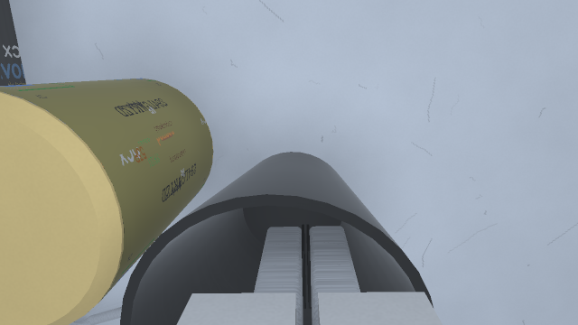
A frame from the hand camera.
| the drill bit at (100, 317) fingertip range | 17.3 cm |
| finger-to-cup at (242, 235) gap | 8.4 cm |
| the can at (89, 188) depth | 9.9 cm |
